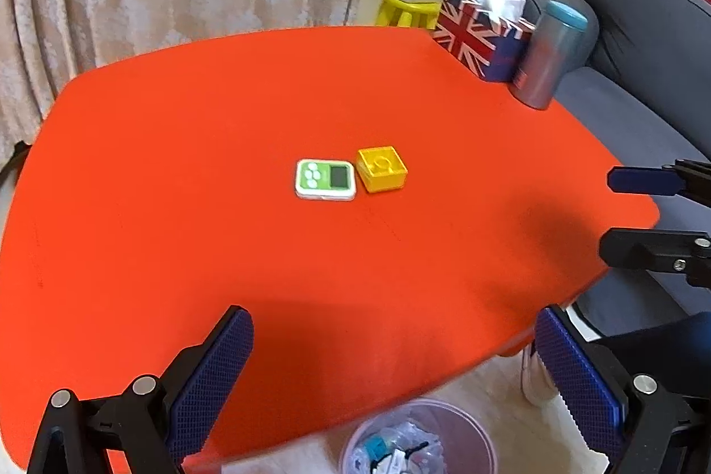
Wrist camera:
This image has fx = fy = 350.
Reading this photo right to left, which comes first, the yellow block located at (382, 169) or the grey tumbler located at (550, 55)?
The grey tumbler.
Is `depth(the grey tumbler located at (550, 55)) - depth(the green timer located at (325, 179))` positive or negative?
Positive.
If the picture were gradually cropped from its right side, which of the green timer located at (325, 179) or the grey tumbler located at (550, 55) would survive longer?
The green timer.
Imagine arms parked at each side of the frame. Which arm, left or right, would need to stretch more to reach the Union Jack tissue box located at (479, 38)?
Left.
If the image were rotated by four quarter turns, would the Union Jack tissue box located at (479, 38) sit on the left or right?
Right.
